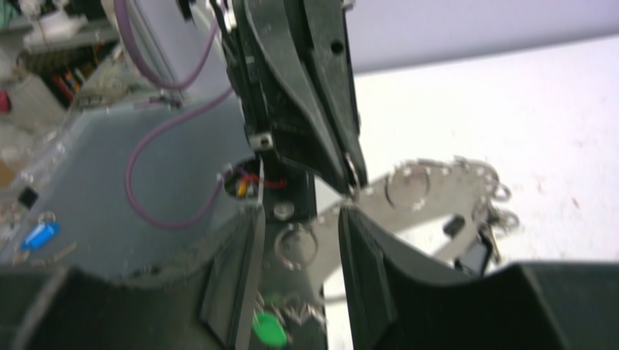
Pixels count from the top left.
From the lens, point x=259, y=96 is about 20.8 cm away.
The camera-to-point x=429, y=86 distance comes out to 63.3 cm.
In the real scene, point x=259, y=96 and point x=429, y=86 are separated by 52.2 cm, point to point.
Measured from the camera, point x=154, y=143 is 63.7 cm away.
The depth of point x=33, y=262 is 47.8 cm.
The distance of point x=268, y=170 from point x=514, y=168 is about 37.3 cm.
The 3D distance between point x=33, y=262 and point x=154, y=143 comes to 27.7 cm.
